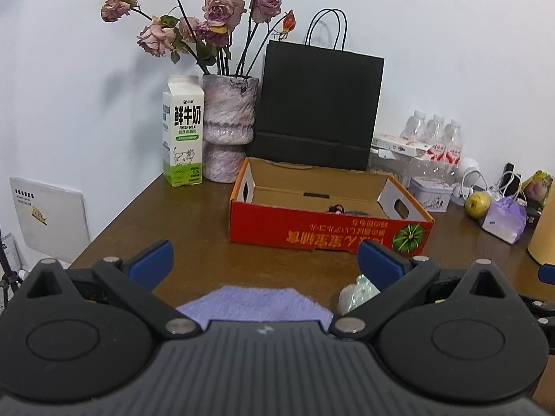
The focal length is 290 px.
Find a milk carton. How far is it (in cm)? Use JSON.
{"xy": [182, 98], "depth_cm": 55.7}
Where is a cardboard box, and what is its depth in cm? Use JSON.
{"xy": [283, 217], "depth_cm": 41.3}
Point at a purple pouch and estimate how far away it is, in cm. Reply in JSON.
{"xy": [505, 219], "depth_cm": 49.0}
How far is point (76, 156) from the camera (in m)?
0.789
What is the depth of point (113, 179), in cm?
80.5
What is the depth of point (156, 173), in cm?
79.0
